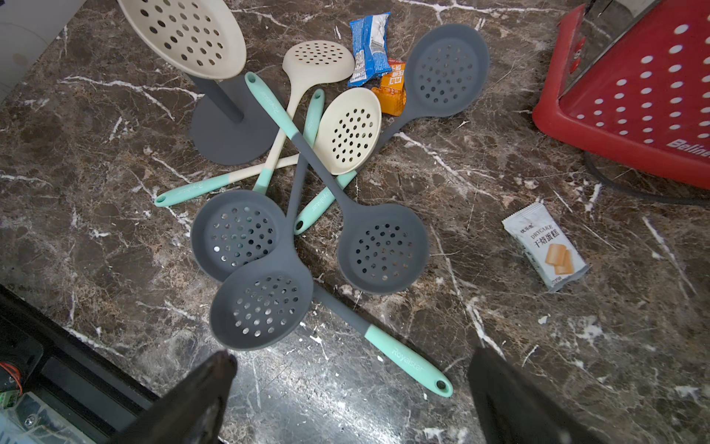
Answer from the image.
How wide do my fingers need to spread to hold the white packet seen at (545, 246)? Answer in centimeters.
The white packet seen at (545, 246): about 4.7cm.

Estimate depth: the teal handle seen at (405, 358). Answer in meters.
The teal handle seen at (405, 358) sits about 0.258m away.

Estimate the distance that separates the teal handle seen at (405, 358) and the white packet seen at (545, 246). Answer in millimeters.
Around 190mm, point to point.

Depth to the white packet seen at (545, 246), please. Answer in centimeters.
It's 27.2cm away.

